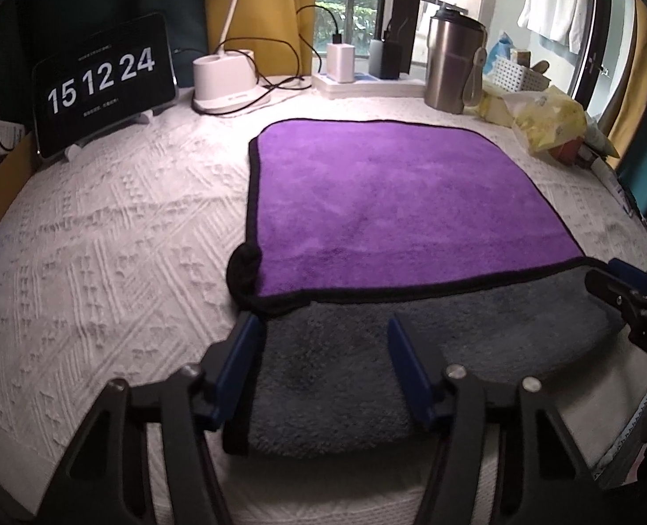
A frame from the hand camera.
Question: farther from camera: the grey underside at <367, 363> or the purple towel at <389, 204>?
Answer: The purple towel.

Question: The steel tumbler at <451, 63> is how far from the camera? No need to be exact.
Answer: About 276mm.

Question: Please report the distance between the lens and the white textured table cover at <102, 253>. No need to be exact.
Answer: About 151mm.

